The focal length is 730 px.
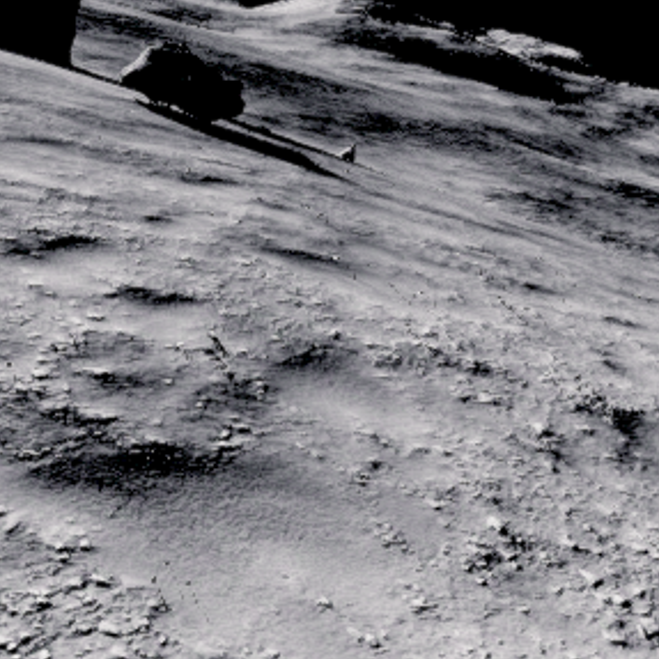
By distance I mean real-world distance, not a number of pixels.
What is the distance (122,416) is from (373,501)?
4.00ft

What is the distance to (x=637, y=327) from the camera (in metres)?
8.73

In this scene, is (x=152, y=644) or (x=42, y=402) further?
(x=42, y=402)

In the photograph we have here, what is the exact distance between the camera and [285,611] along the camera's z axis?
2.63 meters

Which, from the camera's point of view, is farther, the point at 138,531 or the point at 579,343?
the point at 579,343

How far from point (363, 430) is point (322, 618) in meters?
1.49

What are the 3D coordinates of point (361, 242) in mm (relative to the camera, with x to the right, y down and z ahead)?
(319, -1007, 8454)

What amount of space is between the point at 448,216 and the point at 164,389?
966 cm

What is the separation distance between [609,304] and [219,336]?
6557 mm

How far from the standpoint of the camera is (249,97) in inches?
2628

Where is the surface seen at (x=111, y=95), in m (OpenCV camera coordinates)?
(-4.74, -5.10, 15.15)

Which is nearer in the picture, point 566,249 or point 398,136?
point 566,249

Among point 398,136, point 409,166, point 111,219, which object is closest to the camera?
point 111,219

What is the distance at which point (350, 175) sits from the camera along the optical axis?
14.0m

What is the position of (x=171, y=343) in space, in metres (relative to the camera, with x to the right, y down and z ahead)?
(-0.95, 0.08, 4.29)

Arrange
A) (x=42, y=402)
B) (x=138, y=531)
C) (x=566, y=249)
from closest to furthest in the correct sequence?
1. (x=138, y=531)
2. (x=42, y=402)
3. (x=566, y=249)

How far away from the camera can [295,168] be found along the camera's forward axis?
40.6 feet

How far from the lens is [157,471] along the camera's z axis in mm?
3117

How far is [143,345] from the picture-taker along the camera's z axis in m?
4.15

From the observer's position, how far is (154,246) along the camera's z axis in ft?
19.1

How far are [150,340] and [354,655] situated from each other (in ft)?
7.43

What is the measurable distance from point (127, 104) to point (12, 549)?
13.5 meters

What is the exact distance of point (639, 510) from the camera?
4216mm
